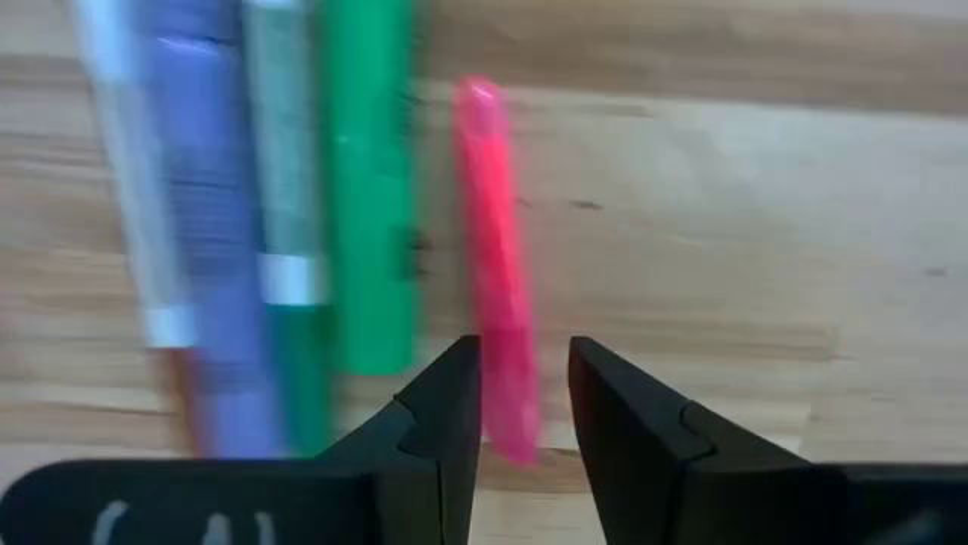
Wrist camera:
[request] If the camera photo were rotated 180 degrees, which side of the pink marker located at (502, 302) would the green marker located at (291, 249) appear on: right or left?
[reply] right
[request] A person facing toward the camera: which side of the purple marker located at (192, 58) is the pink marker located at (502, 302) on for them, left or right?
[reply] left
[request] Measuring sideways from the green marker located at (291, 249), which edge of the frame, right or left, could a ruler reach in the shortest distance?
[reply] left
